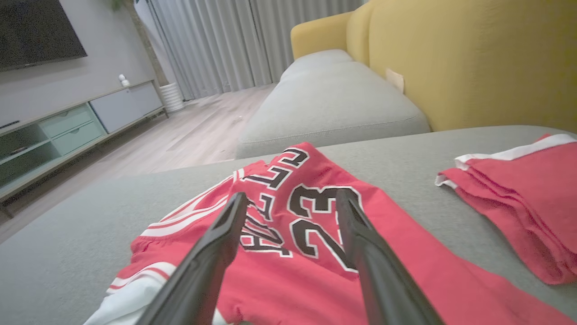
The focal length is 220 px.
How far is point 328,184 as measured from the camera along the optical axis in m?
0.247

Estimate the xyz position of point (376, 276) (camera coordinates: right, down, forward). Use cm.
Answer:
(2.6, 2.9, 6.7)

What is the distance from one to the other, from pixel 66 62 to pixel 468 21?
121.12 inches

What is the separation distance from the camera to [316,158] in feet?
0.789

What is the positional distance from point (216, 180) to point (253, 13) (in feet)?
11.993

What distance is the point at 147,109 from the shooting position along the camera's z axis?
263.5 cm

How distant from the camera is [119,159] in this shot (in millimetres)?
1892

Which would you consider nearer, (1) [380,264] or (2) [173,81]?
(1) [380,264]

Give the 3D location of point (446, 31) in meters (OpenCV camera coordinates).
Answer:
(0.357, -0.339, 0.484)

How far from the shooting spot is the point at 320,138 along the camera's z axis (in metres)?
0.604

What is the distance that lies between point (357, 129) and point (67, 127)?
235.9cm

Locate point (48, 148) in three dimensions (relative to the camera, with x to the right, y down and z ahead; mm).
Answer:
(-1881, -253, 1650)

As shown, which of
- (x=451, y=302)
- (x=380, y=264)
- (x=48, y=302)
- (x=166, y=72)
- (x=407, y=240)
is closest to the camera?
(x=380, y=264)

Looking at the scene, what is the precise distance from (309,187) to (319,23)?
2.806 metres

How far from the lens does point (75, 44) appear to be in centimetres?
202.7

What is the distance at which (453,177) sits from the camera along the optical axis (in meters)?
0.237

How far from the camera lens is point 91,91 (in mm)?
2250

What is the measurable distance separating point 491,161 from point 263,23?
377.2 centimetres

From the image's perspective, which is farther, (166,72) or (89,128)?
(166,72)

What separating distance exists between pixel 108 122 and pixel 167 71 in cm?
172.4

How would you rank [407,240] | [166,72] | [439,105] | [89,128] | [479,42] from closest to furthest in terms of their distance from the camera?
[407,240]
[479,42]
[439,105]
[89,128]
[166,72]

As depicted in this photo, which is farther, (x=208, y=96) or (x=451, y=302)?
(x=208, y=96)

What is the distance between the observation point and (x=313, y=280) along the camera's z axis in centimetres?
17.1
